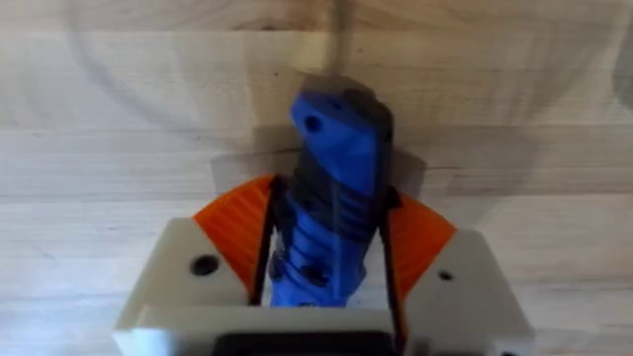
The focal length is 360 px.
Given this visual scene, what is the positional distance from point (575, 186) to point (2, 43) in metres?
0.291

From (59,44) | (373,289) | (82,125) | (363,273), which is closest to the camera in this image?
(59,44)

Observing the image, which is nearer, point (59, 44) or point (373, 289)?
point (59, 44)

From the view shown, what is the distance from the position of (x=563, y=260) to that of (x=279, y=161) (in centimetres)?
20.4

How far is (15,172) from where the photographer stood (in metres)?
0.189

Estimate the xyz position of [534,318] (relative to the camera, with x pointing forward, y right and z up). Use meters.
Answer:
(0.284, 0.168, -0.116)

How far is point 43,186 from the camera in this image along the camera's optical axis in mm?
195

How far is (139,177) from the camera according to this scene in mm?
194

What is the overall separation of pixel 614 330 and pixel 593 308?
0.046 metres

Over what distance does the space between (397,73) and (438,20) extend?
0.027 meters

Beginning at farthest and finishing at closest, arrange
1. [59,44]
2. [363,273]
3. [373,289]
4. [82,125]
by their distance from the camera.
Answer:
[373,289] > [363,273] > [82,125] > [59,44]

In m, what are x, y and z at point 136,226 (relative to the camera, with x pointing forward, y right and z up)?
(0.214, -0.109, -0.032)

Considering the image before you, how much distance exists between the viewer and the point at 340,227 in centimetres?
17.8

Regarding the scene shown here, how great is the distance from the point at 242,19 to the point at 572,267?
262 mm

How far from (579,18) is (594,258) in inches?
6.76

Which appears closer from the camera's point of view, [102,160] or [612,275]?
[102,160]

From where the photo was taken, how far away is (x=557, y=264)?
9.70 inches

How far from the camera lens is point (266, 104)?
0.171 m

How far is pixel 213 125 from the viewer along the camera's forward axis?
0.580 feet

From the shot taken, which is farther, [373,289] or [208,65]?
[373,289]

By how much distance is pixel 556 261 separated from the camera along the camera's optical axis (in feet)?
0.804

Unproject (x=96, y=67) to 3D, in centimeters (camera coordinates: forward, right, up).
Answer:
(15.9, -9.9, 4.6)

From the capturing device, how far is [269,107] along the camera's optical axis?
0.172 m
